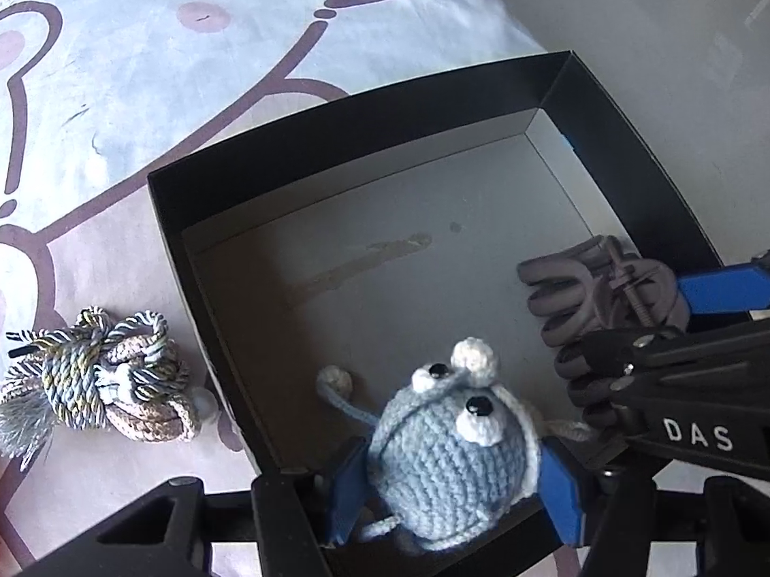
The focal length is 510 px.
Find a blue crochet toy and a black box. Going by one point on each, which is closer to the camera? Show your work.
Blue crochet toy: pixel (453, 450), depth: about 13.2 cm
Black box: pixel (362, 231), depth: about 23.3 cm
Comparison: 13.2 < 23.3
Closer: blue crochet toy
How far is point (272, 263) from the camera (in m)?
0.219
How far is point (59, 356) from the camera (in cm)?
15.7
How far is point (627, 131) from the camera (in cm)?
21.0
